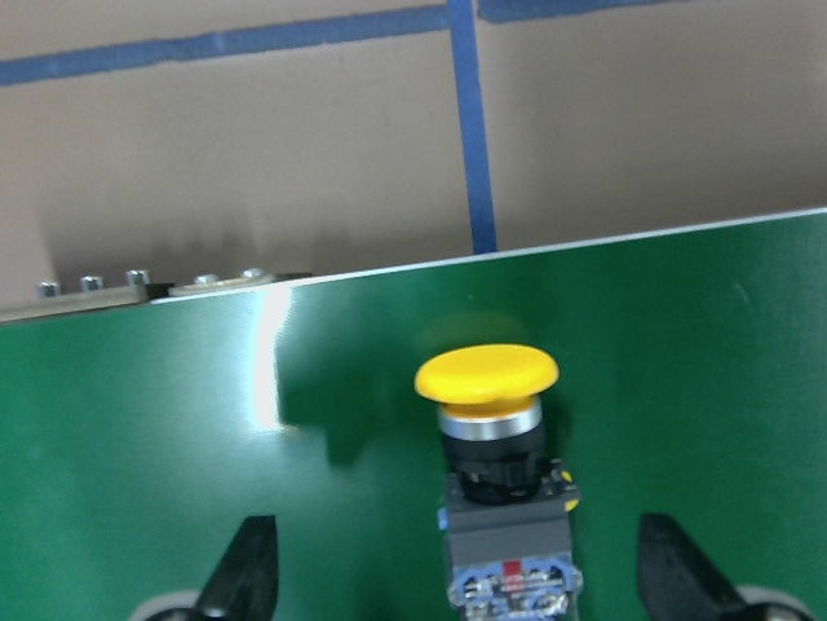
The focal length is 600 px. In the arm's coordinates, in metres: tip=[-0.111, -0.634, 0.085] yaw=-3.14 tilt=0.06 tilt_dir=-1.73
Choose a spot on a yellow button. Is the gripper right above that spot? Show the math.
Yellow button: at (481, 374)
Spot straight below the gripper: (461, 516)
Error right in the picture ≈ 0.007 m
Error up in the picture ≈ 0.038 m
Picture right, in the arm's axes = (cos(yaw), sin(yaw)) = (cos(-3.14), sin(-3.14)) = (-1.000, -0.002)
Picture up, in the arm's axes = (-sin(yaw), cos(yaw)) = (0.002, -1.000)
Move = error right × picture right + error up × picture up = 0.007 × (-1.000, -0.002) + 0.038 × (0.002, -1.000) = (-0.007, -0.038) m
Target = tip + move = (-0.111, -0.634) + (-0.007, -0.038) = (-0.118, -0.672) m
Length of the move = √((-0.007)² + (-0.038)²) = 0.039 m
Lined up (within 0.02 m)? 0.039 ≥ 0.02, so no
